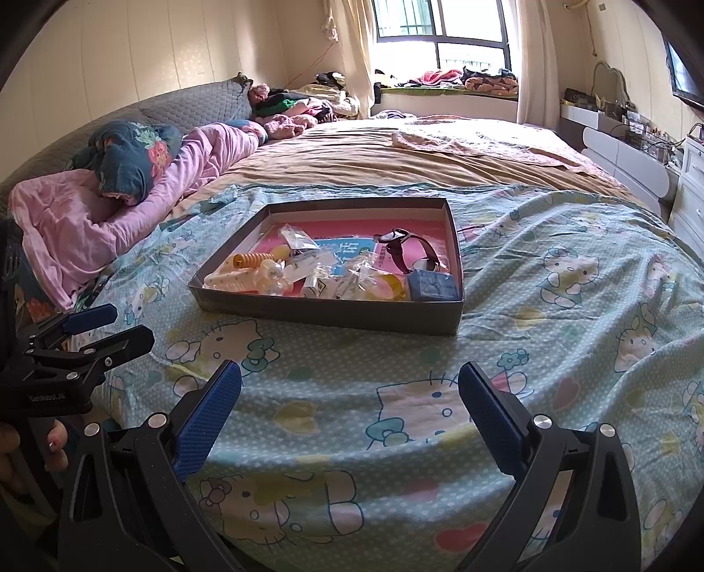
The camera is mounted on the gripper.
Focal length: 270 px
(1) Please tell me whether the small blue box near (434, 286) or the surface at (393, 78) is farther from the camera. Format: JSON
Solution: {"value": "surface at (393, 78)"}
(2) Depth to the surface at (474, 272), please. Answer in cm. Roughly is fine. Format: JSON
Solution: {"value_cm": 29}
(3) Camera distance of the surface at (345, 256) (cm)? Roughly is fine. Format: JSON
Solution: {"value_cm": 34}
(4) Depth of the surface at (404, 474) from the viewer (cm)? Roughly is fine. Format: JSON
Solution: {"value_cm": 14}
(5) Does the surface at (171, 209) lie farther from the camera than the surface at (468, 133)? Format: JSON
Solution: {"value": false}
